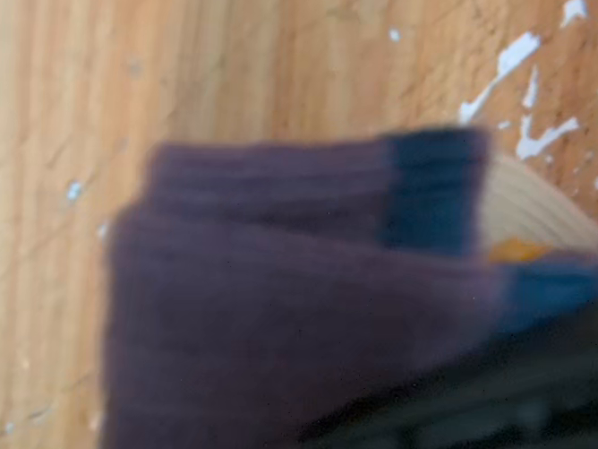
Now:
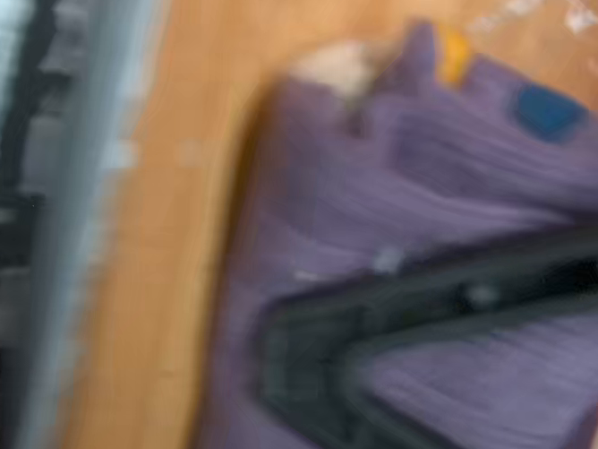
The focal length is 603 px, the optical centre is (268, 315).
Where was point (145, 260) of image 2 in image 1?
out of view
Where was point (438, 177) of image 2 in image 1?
moved
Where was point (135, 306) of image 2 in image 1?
out of view
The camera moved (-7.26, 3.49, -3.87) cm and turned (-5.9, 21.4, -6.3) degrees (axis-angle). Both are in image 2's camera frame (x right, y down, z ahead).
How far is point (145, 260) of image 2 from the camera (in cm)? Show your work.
Match in image 1: out of view, so can't triangulate
Depth by eye ~ 9.2 cm
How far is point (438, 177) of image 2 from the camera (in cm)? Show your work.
Match in image 1: it moved, so can't triangulate
Depth by eye ~ 7.9 cm
